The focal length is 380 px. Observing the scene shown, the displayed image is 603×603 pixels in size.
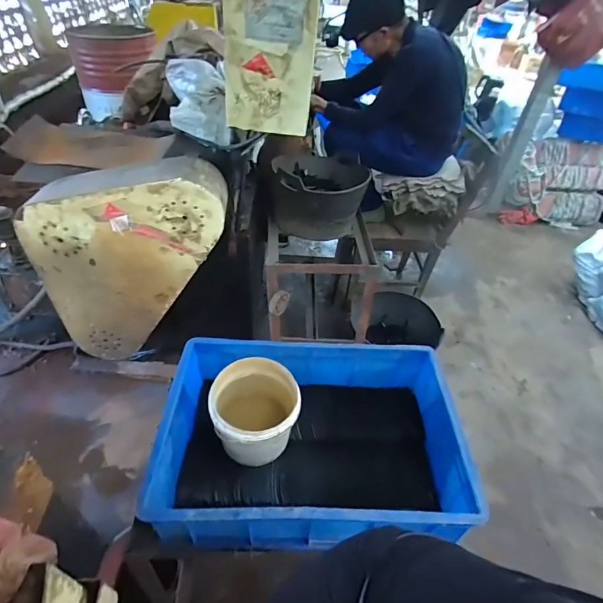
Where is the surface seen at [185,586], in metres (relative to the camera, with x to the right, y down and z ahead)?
(-0.288, 0.705, 0.949)

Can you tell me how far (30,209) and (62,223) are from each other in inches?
3.16

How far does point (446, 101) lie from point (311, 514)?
4.574ft

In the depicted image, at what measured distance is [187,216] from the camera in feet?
3.48

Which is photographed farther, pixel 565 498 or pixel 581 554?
pixel 565 498

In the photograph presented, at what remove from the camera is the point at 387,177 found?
1.62 meters

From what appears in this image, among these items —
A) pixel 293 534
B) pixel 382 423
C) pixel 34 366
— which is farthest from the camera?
pixel 34 366

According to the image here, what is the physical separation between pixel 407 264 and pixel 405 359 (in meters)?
1.56

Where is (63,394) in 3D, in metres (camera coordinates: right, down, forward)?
(-0.928, 0.363, 1.493)

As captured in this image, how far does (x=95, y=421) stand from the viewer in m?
1.43

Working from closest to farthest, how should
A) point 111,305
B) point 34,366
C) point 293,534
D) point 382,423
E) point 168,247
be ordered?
point 293,534, point 382,423, point 168,247, point 111,305, point 34,366

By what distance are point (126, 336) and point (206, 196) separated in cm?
66.9

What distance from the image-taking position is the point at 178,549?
641 mm

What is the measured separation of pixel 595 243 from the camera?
7.197 feet

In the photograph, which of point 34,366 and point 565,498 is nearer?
point 565,498

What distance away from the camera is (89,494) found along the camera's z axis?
1254mm

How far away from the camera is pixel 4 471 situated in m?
0.66

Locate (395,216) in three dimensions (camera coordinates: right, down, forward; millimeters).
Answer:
(412, -374, 1681)

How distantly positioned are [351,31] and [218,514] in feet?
4.92

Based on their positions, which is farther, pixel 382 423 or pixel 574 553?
pixel 574 553

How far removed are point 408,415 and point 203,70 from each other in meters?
1.15

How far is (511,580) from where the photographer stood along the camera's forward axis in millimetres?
213

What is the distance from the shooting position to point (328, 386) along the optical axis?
88.3cm
